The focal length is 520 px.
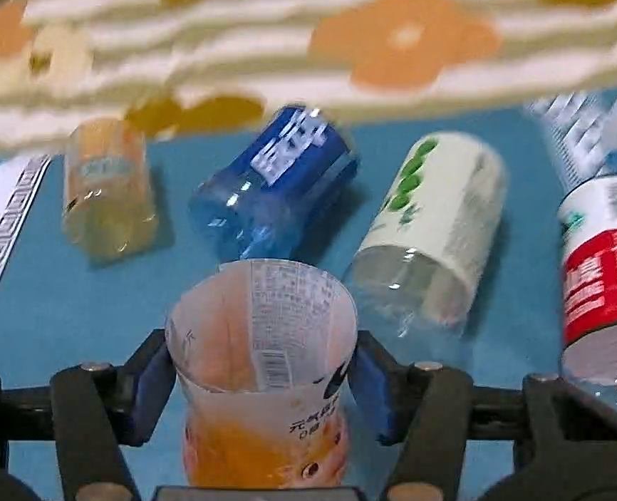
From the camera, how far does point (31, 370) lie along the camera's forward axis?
28.7 cm

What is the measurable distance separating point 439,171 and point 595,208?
8.3 centimetres

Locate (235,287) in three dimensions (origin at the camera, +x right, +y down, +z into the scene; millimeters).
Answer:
(-20, 10, 144)

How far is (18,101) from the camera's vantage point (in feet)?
2.700

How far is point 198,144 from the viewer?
0.395 metres

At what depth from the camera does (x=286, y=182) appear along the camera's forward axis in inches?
10.82

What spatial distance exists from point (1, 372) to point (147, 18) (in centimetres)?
82.5

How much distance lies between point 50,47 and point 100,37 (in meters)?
0.122

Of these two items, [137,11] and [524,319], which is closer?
[524,319]

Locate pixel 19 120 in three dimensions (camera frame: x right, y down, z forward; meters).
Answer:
(-0.487, -0.218, 0.786)

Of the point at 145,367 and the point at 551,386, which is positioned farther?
the point at 145,367

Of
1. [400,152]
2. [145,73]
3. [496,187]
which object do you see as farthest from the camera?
[145,73]

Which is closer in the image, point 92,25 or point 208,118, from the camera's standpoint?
point 208,118

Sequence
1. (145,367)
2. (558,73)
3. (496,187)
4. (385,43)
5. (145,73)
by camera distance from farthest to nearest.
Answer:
(145,73) → (385,43) → (558,73) → (496,187) → (145,367)

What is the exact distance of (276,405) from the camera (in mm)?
119

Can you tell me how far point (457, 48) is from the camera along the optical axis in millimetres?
719

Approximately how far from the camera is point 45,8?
1004 mm

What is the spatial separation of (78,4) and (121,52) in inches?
10.45

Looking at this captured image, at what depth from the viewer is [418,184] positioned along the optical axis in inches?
10.09

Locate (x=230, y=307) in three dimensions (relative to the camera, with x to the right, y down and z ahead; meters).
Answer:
(-0.021, 0.016, 0.144)

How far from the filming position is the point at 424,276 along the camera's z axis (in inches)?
9.25

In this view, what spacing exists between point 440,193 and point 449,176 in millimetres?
13

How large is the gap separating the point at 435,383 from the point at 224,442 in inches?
2.40
